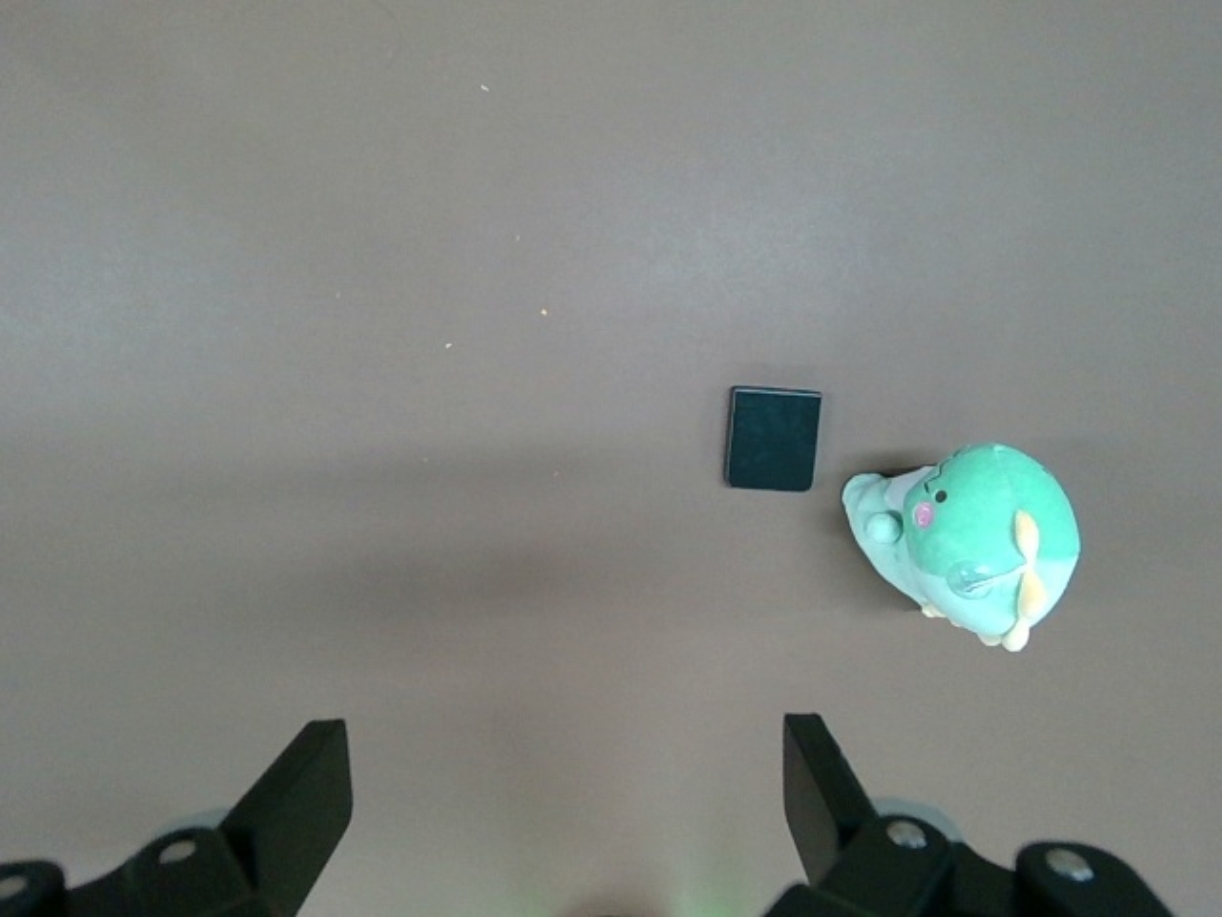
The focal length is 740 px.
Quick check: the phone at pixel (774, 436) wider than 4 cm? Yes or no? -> Yes.
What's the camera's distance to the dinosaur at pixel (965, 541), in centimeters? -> About 45.5 cm.
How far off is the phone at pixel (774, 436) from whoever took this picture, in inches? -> About 23.9 in.
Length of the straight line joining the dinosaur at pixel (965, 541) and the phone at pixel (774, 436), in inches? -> About 7.4 in.
